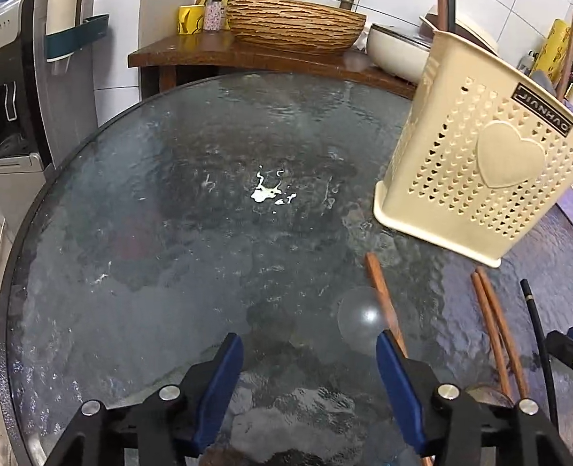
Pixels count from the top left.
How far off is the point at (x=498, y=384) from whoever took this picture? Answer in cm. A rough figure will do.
The depth is 14 cm.
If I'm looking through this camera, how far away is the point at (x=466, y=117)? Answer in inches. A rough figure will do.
Looks like 6 in.
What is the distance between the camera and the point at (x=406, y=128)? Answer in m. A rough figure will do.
I'd say 0.20 m.
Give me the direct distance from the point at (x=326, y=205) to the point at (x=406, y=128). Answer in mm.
Roughly 91 mm in a straight line.
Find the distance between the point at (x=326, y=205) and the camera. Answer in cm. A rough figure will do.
The camera is 23 cm from the point at (x=326, y=205).
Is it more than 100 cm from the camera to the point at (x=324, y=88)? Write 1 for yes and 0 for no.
0
